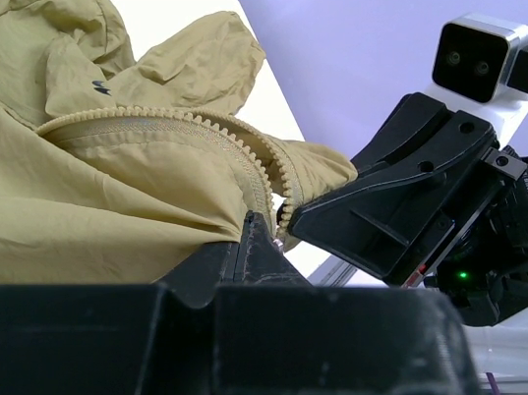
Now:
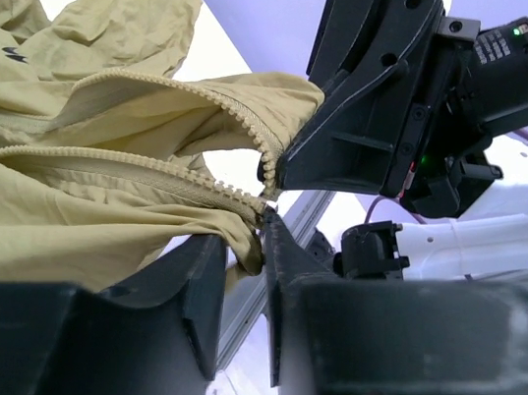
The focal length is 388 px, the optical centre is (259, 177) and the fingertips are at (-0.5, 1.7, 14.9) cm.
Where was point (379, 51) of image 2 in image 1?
[421, 157]
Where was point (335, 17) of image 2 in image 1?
[397, 118]
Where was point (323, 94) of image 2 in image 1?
[357, 174]
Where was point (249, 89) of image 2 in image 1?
[298, 149]
